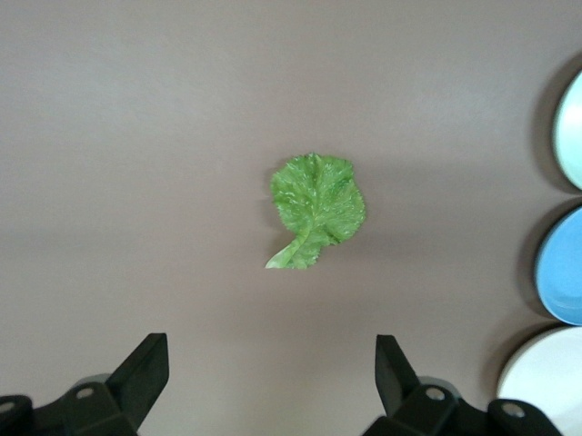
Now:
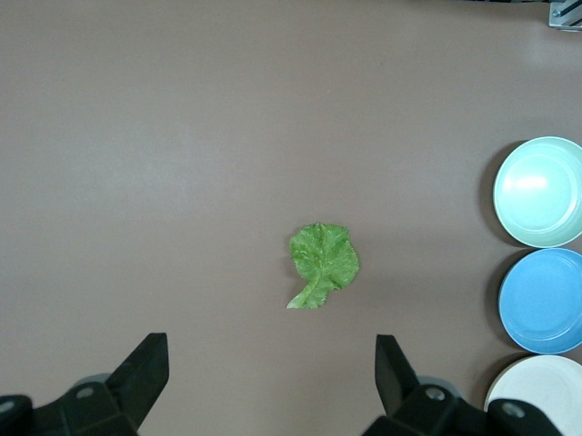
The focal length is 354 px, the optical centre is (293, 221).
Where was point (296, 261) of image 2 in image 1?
[279, 206]
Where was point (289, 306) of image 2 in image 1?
[269, 265]
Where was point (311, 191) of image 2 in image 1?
[303, 106]
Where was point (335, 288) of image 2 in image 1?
[331, 243]
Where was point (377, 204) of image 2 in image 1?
[396, 130]
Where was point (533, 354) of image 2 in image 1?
[566, 326]
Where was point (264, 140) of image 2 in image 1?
[234, 23]
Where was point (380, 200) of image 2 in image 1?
[400, 123]
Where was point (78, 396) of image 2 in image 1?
on the gripper
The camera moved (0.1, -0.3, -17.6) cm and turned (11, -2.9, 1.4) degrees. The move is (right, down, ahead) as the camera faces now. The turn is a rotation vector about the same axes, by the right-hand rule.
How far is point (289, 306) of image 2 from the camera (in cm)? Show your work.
Match in image 1: (269, 265)
Lens distortion: small
Corrected for the turn = (269, 265) rotated by (-11, 2.9, -1.4) degrees = (288, 337)
Parallax in y = 337 - 306 = 31 px
Pixels from centre = 337 - 221 = 116 px
Depth = (focal length * move down - pixels from centre * move ahead) / parallax = (354 * (-0.3) - 116 * (-17.6)) / 31 = (-106.2 - (-2041.6)) / 31 = 1935.4 / 31 = 62.4 cm
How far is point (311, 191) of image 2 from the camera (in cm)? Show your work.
Match in image 1: (303, 106)
Lens distortion: small
Corrected for the turn = (303, 106) rotated by (-11, 2.9, -1.4) degrees = (318, 177)
Parallax in y = 177 - 191 = -14 px
Pixels from centre = 177 - 221 = -44 px
Depth = (focal length * move down - pixels from centre * move ahead) / parallax = (354 * (-0.3) - (-44) * (-17.6)) / (-14) = (-106.2 - 774.4) / (-14) = -880.6 / (-14) = 62.9 cm
